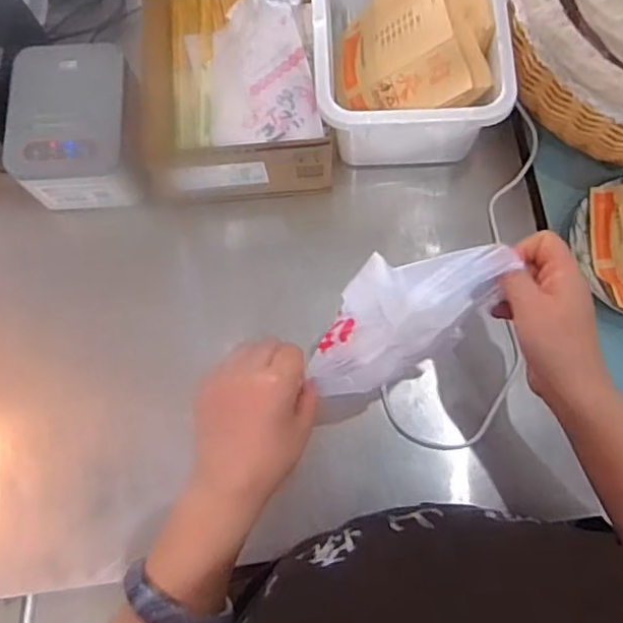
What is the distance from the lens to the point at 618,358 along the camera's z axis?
681 millimetres

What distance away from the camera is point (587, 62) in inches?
21.40

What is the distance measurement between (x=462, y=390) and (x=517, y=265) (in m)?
0.20

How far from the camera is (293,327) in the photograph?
0.68m

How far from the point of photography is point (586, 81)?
0.55m

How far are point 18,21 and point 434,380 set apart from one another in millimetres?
545

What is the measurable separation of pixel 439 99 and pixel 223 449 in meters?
0.40

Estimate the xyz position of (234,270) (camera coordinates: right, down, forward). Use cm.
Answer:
(-7.8, -4.3, 68.0)

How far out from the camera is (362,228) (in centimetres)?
68.0

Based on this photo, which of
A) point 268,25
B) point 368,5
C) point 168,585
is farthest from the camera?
point 368,5

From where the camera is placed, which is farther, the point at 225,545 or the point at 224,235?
the point at 224,235

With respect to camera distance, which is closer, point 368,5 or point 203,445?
point 203,445

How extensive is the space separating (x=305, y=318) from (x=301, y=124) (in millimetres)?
194

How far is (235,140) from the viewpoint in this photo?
656 millimetres

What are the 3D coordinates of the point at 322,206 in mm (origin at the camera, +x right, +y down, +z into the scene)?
(12, -111, 690)

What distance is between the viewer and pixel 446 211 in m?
0.68

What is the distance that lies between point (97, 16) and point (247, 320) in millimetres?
413

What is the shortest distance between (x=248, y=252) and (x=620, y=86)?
15.05 inches

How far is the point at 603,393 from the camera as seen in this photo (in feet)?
1.41

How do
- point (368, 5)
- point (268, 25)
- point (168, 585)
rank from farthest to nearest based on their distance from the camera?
point (368, 5) → point (268, 25) → point (168, 585)

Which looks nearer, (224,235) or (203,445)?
(203,445)

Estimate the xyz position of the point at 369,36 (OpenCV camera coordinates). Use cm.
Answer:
(6.2, -29.4, 67.9)

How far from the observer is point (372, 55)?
0.67 meters
